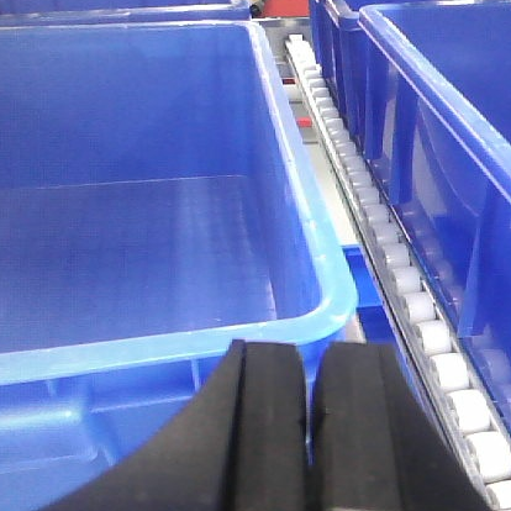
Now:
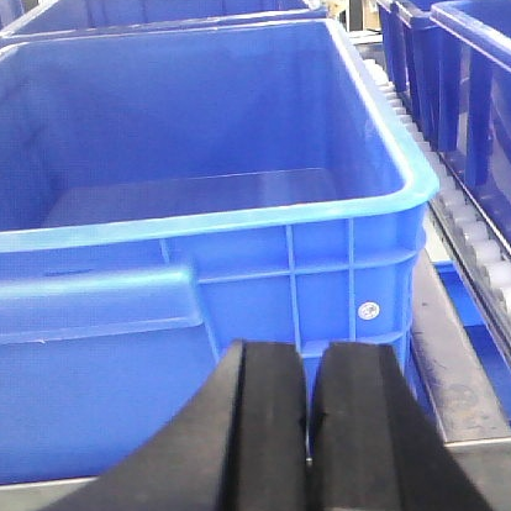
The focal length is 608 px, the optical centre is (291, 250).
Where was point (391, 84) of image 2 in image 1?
[319, 68]
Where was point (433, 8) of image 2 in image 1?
[362, 11]
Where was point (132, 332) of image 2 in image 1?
[16, 467]
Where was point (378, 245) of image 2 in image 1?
hidden
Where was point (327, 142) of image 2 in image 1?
[249, 151]
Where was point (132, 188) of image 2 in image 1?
[35, 193]
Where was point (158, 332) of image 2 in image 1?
[47, 465]
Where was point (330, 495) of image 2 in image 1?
on the gripper
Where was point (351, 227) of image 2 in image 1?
hidden
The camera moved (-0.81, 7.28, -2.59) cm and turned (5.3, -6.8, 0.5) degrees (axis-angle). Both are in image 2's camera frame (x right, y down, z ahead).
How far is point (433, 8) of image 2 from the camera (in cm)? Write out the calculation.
In image 1: (362, 11)
Lens distortion: small
Corrected for the turn = (362, 11) rotated by (-5.3, 6.8, -0.5) degrees = (431, 69)
Shift in y = 69 - 8 = 61 px
Pixels from centre = 69 - 250 = -181 px
Depth = (focal length * move down - pixels from centre * move ahead) / shift = (608 * 7.28 - (-181) * (-2.59)) / 61 = (4426.24 - 468.79) / 61 = 3957.45 / 61 = 64.9 cm
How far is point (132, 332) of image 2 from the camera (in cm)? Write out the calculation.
In image 1: (16, 467)
Lens distortion: small
Corrected for the turn = (16, 467) rotated by (-5.3, 6.8, -0.5) degrees = (93, 523)
Shift in y = 523 - 332 = 191 px
Pixels from centre = 523 - 250 = 273 px
Depth = (focal length * move down - pixels from centre * move ahead) / shift = (608 * 7.28 - 273 * (-2.59)) / 191 = (4426.24 - (-707.07)) / 191 = 5133.31 / 191 = 26.9 cm
